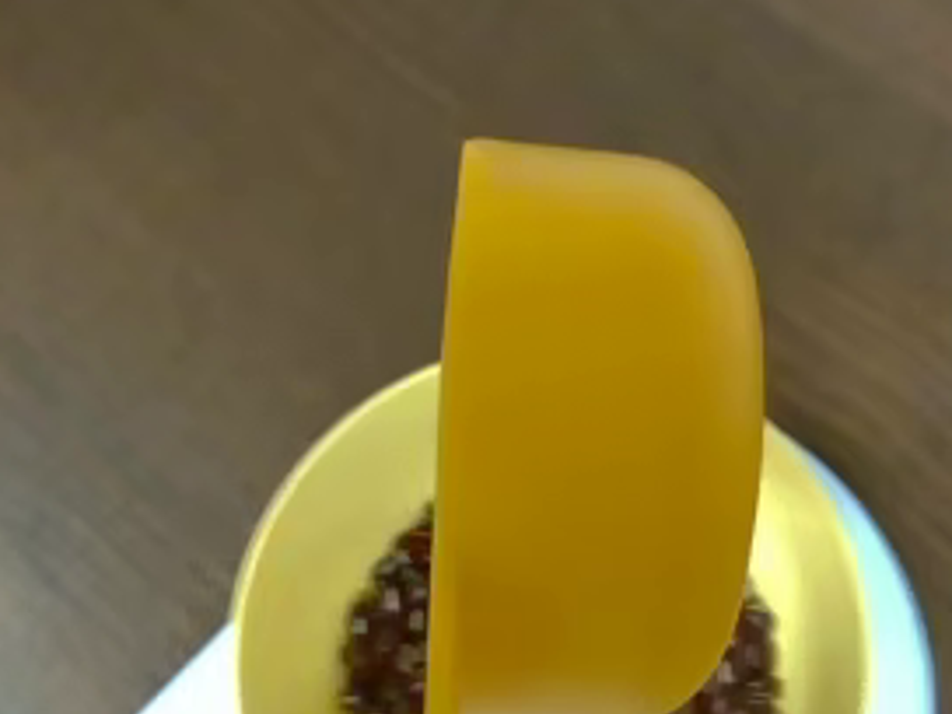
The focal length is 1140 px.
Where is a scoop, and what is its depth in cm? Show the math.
Location: (600, 313)
Endpoints: (434, 495), (752, 511)
Size in the image = sqrt((752 - 434)^2 + (511 - 495)^2) = 318 px
Physical size: about 3.1 cm
Depth = focal length * physical size / size in the image = 1140 * 3.1 / 318 = 11.1 cm
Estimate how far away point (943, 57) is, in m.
0.334
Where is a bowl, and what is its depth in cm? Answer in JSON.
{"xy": [351, 498], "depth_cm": 24.5}
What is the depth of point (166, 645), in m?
0.315
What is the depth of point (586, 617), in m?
0.105
